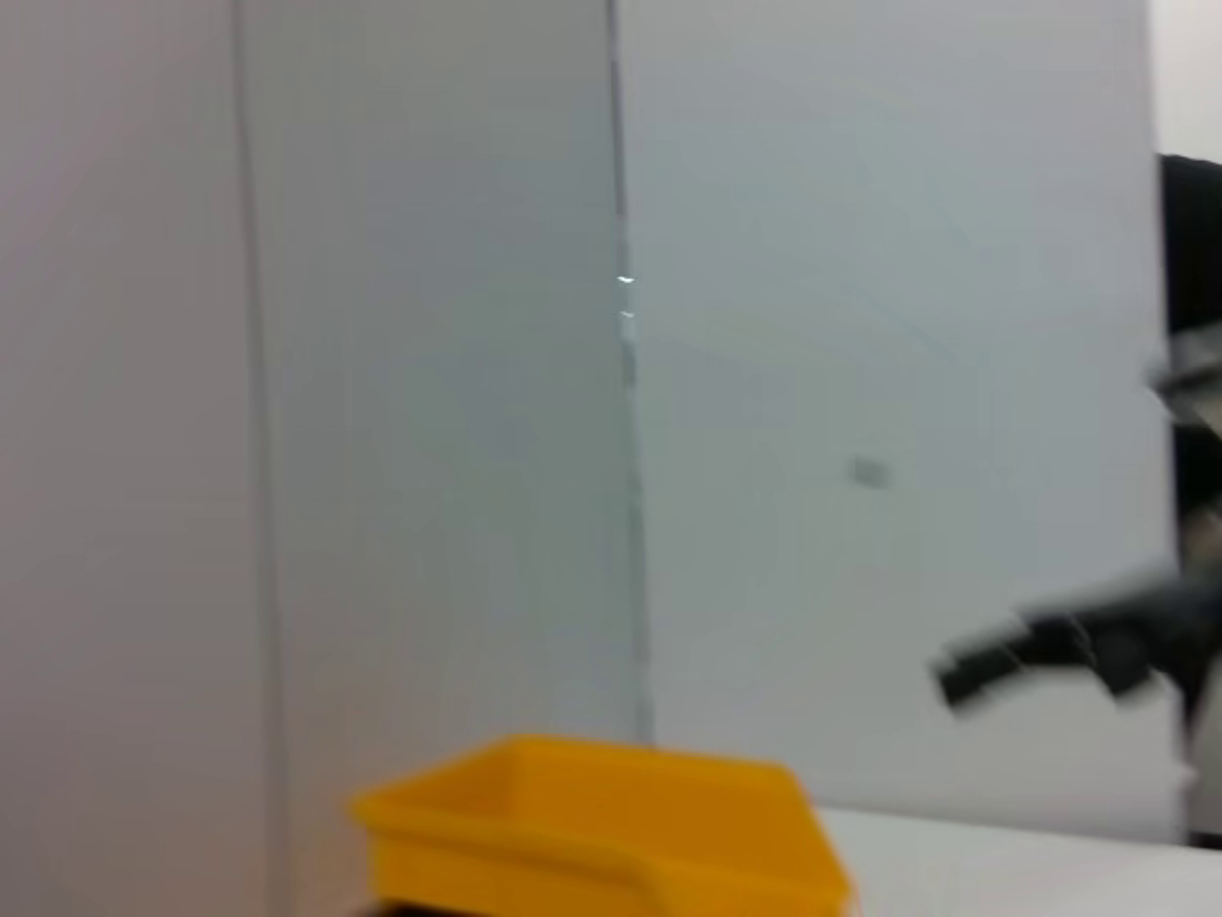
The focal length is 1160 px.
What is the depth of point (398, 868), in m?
0.58
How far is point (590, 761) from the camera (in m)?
0.66
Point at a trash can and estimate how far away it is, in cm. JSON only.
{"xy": [611, 820], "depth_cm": 65.5}
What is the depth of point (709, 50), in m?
0.92
